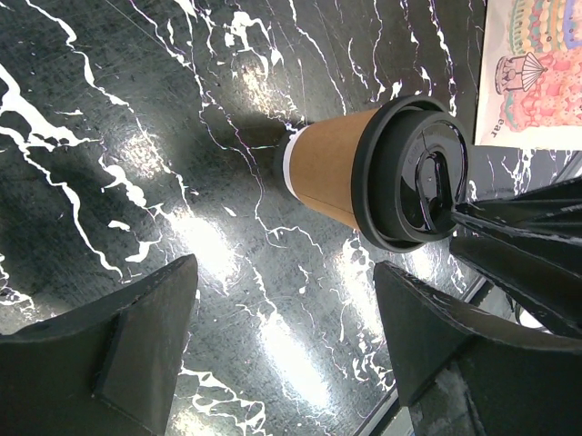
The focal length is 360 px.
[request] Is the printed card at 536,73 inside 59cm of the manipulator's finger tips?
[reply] yes
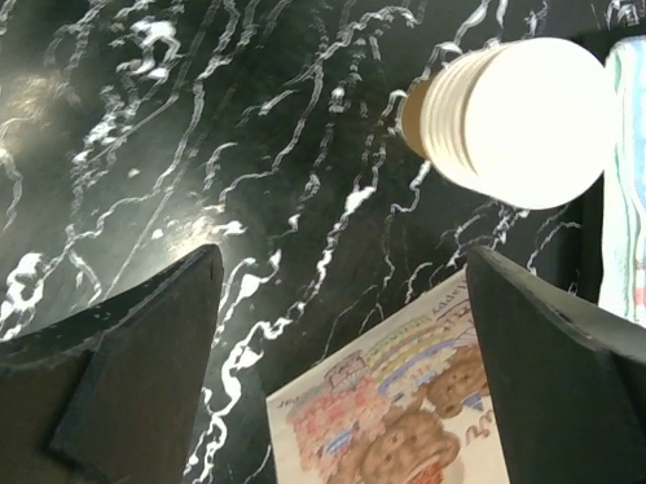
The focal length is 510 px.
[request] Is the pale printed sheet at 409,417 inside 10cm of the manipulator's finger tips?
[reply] no
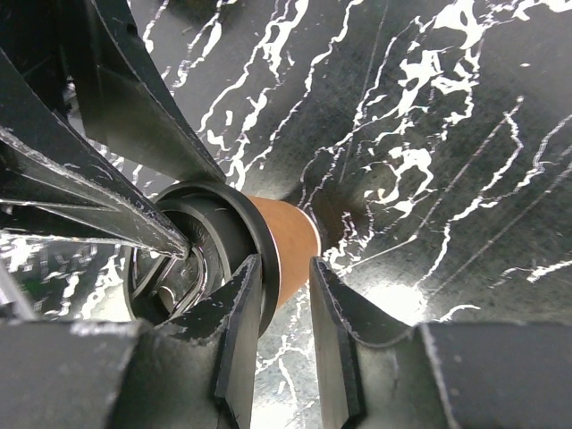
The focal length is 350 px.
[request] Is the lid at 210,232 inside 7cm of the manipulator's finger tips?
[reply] yes
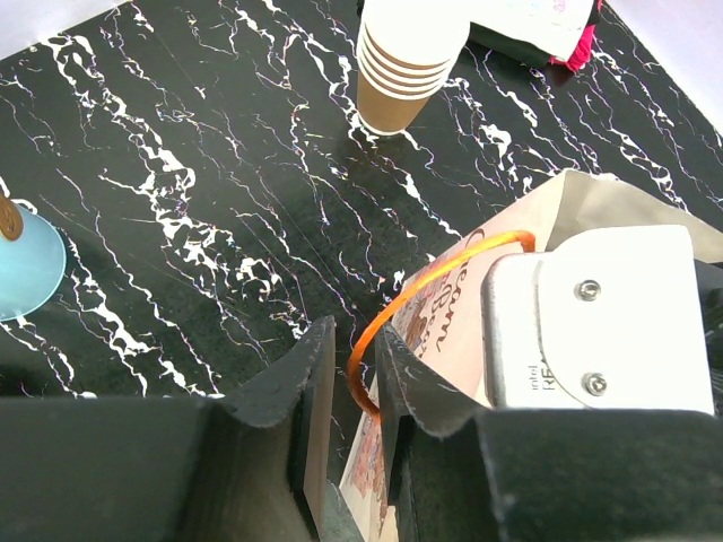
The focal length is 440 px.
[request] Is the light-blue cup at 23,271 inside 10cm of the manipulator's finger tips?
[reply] no
